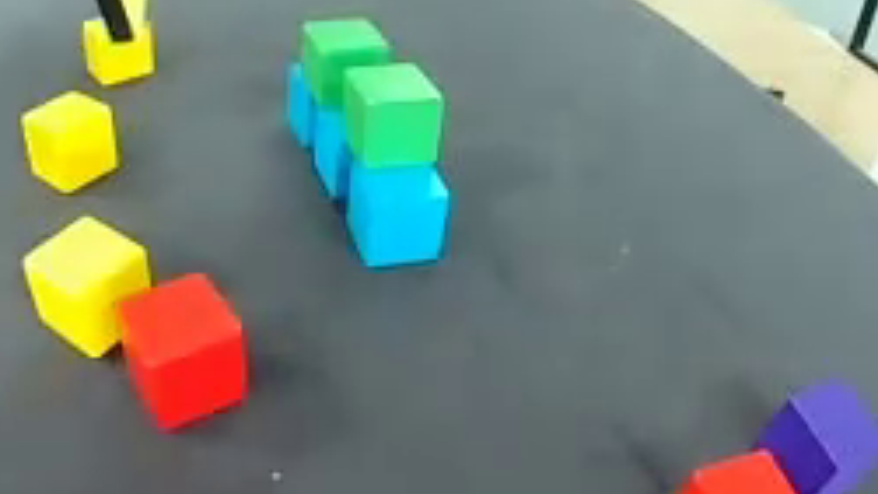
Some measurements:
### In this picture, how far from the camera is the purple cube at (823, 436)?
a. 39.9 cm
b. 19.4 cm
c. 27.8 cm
b

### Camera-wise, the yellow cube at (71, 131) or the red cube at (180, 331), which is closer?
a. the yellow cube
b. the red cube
b

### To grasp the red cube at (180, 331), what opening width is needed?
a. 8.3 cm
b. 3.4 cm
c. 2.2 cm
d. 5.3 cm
b

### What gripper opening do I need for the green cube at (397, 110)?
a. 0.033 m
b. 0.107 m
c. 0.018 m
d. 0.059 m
a

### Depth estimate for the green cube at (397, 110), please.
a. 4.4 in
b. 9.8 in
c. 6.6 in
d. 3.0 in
b

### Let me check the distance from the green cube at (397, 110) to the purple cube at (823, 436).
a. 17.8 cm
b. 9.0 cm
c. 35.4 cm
a

